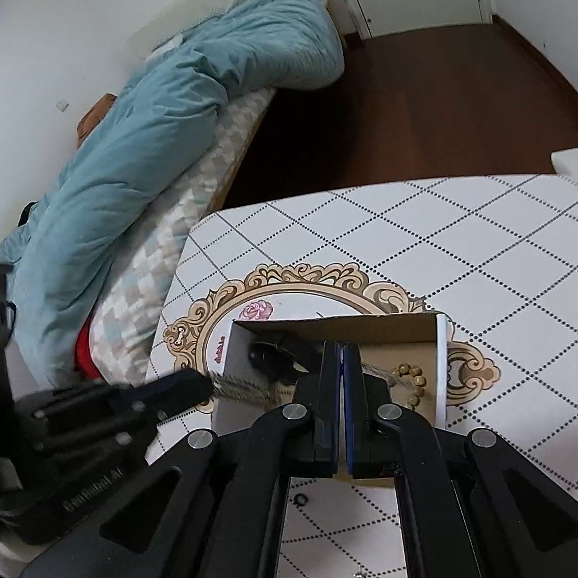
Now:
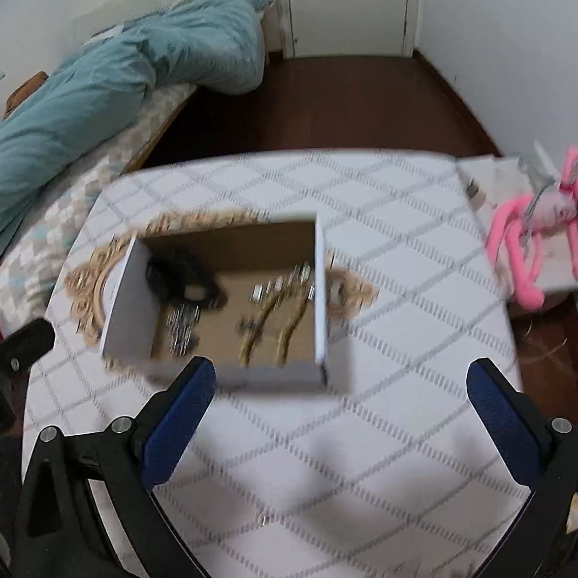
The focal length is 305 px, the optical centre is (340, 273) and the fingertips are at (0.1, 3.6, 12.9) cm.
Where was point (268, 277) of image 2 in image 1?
[382, 356]
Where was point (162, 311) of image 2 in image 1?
[270, 390]
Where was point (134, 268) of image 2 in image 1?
[236, 348]
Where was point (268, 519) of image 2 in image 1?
[365, 574]
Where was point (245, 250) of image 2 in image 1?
[357, 330]
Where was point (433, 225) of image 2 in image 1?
[561, 276]
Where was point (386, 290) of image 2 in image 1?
[510, 366]
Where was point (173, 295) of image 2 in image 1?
[280, 375]
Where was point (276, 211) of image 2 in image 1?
[388, 264]
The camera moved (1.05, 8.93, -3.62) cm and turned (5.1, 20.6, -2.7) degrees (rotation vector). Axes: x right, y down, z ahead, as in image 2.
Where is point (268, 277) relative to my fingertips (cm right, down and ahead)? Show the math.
In image 1: (382, 356)
Lens distortion: small
Without the rotation = (382, 356) rotated by (-5.1, -20.6, 2.7) degrees = (266, 387)
Parallax in y = 387 - 277 = 110 px
Pixels from centre = 387 - 273 = 114 px
Depth = (focal length × move down - pixels from centre × move ahead) / parallax = (305 × 8.93 - 114 × (-3.62)) / 110 = (2723.65 - (-412.68)) / 110 = 3136.33 / 110 = 28.5 cm
Right of the camera ≈ -6.9 cm
Down from the camera ≈ 0.4 cm
Offset = (right, down, depth) - fingertips = (-6.9, 0.4, 28.5) - (0.1, 3.6, 12.9) = (-7.0, -3.2, 15.6) cm
If I closed now, would that point be between the fingertips? no
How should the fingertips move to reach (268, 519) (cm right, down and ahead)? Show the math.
In image 1: (365, 574)
Lens distortion: too large to triangulate
Depth by eye ≈ 17.5 cm
Right of the camera ≈ -5.7 cm
Down from the camera ≈ 19.3 cm
Offset = (right, down, depth) - fingertips = (-5.7, 19.3, 17.5) - (0.1, 3.6, 12.9) = (-5.8, 15.7, 4.6) cm
If I closed now, would that point be between the fingertips? no
